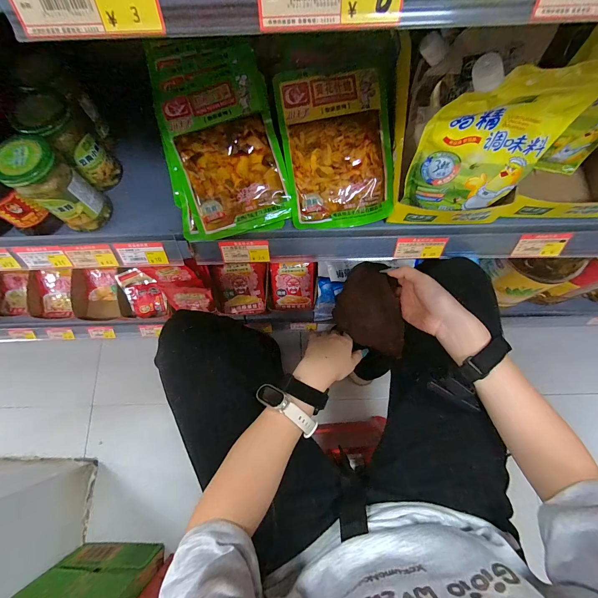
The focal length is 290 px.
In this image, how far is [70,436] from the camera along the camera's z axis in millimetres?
1110

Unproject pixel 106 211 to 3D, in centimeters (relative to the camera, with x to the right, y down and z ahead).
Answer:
(-26.7, -12.1, 40.1)

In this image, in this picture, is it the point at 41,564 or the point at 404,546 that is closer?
the point at 404,546

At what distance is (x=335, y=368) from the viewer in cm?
37.4

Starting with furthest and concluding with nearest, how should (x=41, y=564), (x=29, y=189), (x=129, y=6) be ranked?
(x=41, y=564) > (x=29, y=189) > (x=129, y=6)

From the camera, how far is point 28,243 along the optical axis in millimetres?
405

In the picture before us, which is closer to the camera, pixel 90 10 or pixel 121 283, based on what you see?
pixel 90 10

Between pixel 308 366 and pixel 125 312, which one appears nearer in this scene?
pixel 308 366

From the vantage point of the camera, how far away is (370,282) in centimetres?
44.4

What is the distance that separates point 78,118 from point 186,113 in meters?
0.13

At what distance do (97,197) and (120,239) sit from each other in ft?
0.25

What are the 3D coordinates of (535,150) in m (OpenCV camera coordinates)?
(0.241, -0.152, 0.296)

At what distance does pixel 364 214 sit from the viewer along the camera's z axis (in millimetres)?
394

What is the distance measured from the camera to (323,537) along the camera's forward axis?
0.34m

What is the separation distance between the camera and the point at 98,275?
2.445ft

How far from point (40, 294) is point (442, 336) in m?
0.93

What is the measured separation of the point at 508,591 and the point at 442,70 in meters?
0.46

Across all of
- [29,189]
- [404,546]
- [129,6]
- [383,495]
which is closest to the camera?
[129,6]

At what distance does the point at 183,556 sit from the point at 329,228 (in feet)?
1.28

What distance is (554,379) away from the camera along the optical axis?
1.03m

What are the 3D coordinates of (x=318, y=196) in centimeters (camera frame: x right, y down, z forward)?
(2.7, -13.8, 39.0)

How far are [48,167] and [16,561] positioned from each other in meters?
0.79

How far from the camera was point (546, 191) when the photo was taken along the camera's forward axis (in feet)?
1.47
